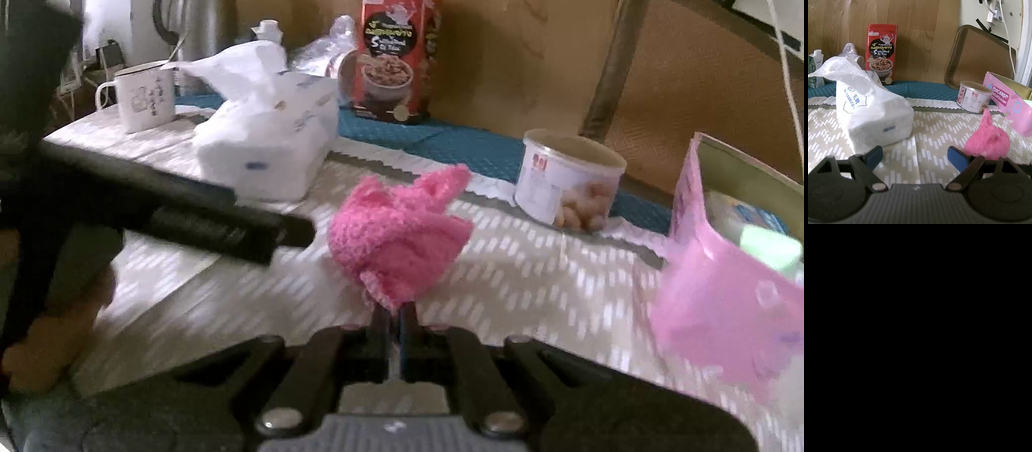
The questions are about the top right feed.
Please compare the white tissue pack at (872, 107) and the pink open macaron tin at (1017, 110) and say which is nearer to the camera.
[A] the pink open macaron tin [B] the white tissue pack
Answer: [B] the white tissue pack
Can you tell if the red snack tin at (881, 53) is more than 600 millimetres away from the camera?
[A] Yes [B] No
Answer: [B] No
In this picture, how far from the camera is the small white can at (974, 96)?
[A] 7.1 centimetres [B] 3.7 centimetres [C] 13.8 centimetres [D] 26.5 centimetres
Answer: [D] 26.5 centimetres
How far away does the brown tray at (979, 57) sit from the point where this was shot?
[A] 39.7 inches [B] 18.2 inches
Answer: [B] 18.2 inches
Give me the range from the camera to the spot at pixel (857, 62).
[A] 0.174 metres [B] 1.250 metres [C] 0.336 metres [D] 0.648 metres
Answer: [C] 0.336 metres
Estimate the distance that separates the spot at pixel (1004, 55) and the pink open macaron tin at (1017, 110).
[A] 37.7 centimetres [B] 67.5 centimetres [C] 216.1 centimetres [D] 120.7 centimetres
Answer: [A] 37.7 centimetres
